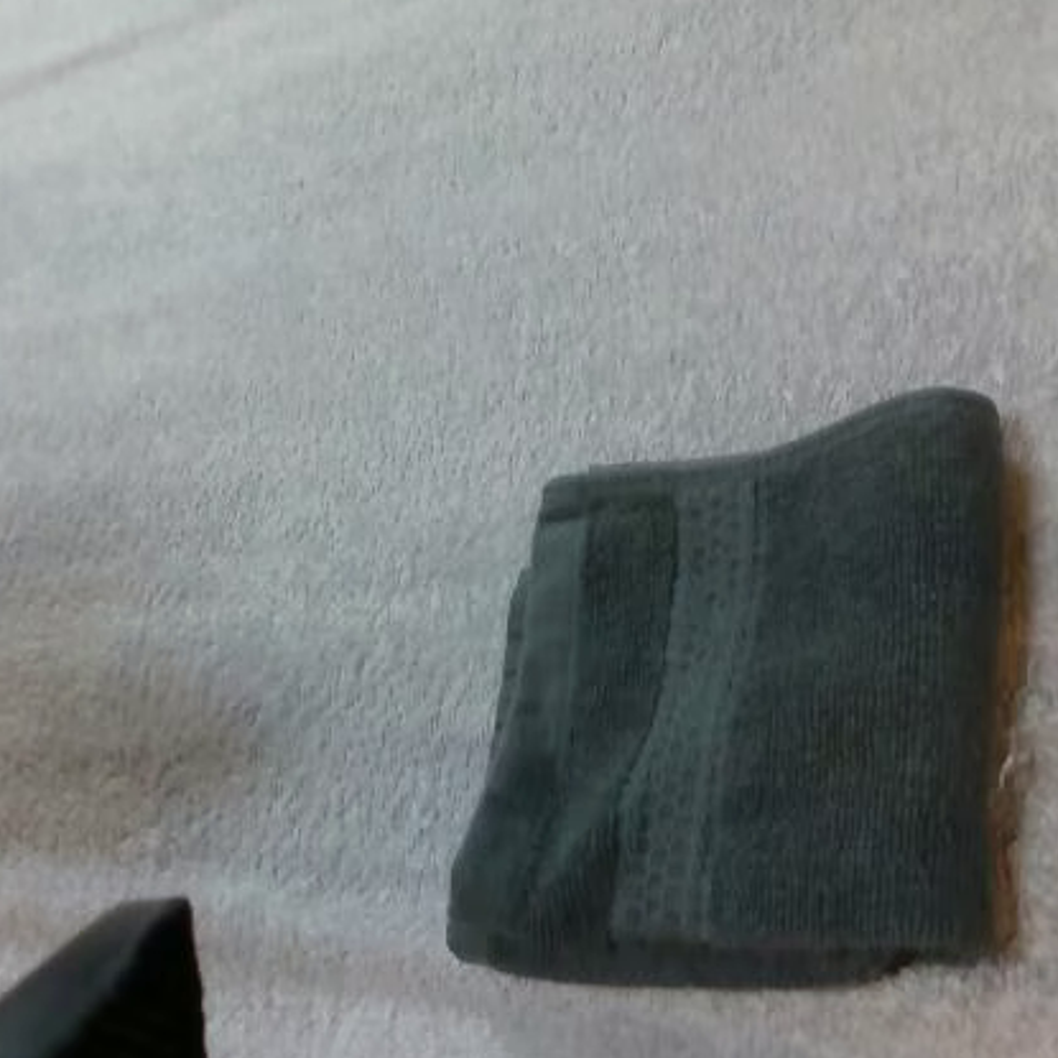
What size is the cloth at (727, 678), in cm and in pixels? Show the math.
True size ≈ 13.6 cm
Edge pixels: (718, 982), (734, 460)
Size in the image = √((734 - 718)² + (982 - 460)²) = 522 px
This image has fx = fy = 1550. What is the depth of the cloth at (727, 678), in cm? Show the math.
Distance = focal length · true size / size in the image = 1550 · 13.6 / 522 = 40.4 cm
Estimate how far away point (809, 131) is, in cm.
48.7
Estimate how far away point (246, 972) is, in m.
0.47
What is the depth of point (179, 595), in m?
0.56
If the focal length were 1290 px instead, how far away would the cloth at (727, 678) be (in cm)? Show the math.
Distance = focal length · true size / size in the image = 1290 · 13.6 / 522 = 33.6 cm
